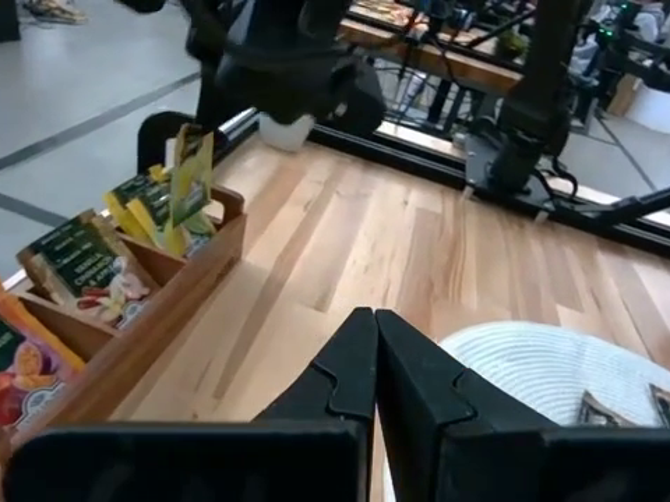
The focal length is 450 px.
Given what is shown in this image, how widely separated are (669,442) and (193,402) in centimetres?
29.0

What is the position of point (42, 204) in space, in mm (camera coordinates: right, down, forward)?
(-1095, -175, 1693)

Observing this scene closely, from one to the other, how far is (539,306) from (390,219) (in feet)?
0.612

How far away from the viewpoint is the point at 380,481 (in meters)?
0.273

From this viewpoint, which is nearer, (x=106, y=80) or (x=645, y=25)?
(x=645, y=25)

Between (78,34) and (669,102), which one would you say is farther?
(669,102)

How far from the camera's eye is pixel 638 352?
436 millimetres

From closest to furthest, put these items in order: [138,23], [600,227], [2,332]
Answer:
[2,332] → [600,227] → [138,23]

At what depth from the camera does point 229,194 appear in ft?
1.229

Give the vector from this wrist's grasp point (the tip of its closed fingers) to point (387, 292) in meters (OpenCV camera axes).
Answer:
(0.038, 0.019, 0.313)

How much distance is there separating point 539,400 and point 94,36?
393.0 cm

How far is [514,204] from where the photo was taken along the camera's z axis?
2.036 ft

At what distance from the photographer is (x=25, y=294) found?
26.3 centimetres

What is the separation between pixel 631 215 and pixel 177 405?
0.616 meters

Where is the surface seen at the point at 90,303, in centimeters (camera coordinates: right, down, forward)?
(-15.2, 3.3, 28.0)

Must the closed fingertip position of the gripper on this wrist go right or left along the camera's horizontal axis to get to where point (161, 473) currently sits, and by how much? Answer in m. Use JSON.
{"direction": "left", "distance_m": 0.025}

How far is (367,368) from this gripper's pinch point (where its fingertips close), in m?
0.036

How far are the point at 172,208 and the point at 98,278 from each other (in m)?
0.066

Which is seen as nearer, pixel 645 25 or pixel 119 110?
pixel 645 25

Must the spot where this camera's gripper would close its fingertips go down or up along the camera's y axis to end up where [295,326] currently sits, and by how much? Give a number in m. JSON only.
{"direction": "down", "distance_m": 0.041}

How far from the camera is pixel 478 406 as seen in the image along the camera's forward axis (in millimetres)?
62

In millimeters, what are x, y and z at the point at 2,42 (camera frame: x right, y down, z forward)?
(-2100, -1316, 2854)

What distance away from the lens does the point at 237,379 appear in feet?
1.013

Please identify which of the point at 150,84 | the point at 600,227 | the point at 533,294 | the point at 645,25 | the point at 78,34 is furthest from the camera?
the point at 78,34

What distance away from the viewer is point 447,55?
150.3 cm

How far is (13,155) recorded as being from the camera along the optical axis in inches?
74.79

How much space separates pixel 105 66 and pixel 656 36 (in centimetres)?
298.5
